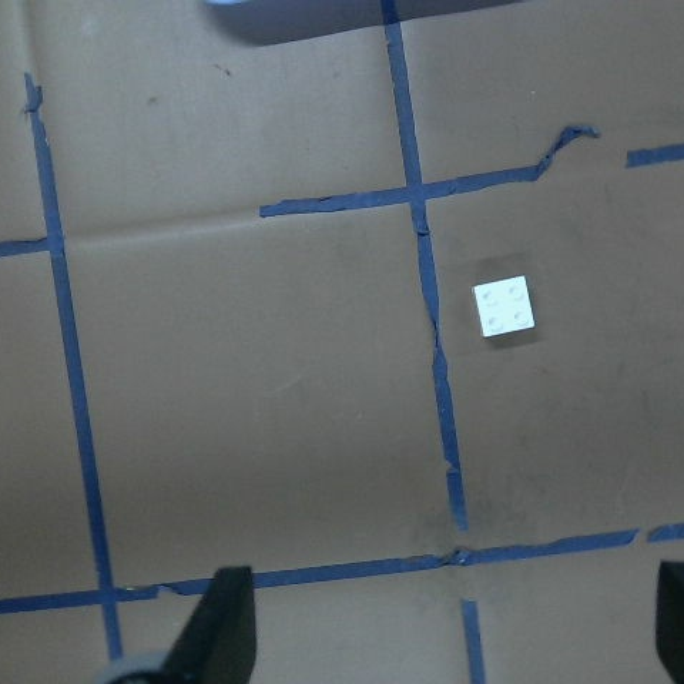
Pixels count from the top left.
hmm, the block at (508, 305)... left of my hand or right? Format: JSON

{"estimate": "right"}

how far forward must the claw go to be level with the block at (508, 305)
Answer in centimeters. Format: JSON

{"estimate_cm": 25.4}

